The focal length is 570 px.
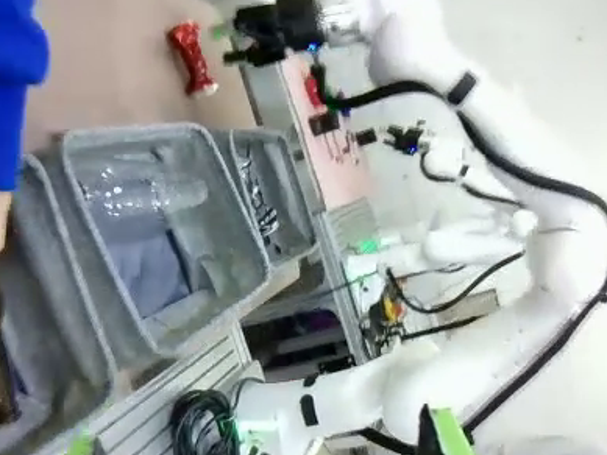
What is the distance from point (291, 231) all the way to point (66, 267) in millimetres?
647

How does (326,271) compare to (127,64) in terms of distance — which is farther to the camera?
(326,271)

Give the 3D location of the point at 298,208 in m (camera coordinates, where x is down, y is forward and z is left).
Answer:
(-0.036, 1.050, 0.008)

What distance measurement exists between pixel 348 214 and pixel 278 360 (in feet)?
2.199

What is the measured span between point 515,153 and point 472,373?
1.090 feet

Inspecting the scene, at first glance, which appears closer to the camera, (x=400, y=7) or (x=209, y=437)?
(x=400, y=7)

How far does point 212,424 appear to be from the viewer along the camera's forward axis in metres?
0.897

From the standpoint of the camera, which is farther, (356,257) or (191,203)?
(356,257)

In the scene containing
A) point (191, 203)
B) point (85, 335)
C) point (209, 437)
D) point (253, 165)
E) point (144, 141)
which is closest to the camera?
point (85, 335)

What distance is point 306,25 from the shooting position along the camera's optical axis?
0.807 meters

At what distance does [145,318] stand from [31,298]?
7.15 inches

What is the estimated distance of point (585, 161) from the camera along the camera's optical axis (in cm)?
297.6

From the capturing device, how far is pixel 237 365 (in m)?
1.085

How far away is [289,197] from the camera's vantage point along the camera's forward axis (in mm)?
1049

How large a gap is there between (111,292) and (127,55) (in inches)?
17.26

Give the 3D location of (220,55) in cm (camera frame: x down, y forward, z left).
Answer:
(-35.1, 110.2, 16.0)

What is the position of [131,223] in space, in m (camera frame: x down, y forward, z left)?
(-0.007, 0.649, 0.202)

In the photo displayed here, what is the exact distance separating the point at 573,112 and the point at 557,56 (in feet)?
1.087

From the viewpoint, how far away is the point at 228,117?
1.051 m

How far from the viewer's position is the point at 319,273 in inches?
80.53

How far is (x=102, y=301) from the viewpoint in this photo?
0.451 metres

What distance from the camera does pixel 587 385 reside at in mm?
3116

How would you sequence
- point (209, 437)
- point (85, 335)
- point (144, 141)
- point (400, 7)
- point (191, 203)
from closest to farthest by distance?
point (85, 335), point (144, 141), point (191, 203), point (400, 7), point (209, 437)
